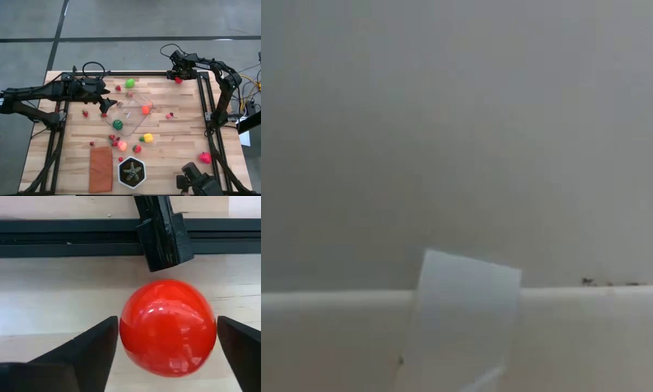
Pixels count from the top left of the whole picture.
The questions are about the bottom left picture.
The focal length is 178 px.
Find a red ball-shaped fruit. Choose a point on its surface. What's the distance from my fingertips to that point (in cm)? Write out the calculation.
Where the fingertips would meet: at (173, 324), depth: about 10.9 cm
Red ball-shaped fruit: at (168, 327), depth: about 8.7 cm
Ahead = object depth - fingertip depth = 8.7 - 10.9 = -2.2 cm
Right of the fingertips: about -0.5 cm
Down from the fingertips: about -0.2 cm
Straight-line distance = sqrt(ahead^2 + right^2 + down^2) = sqrt((-2.2)^2 + (-0.5)^2 + (-0.2)^2) = 2.3 cm
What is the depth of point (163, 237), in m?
0.090
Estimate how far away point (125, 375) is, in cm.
13.5
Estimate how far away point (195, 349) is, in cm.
8.9
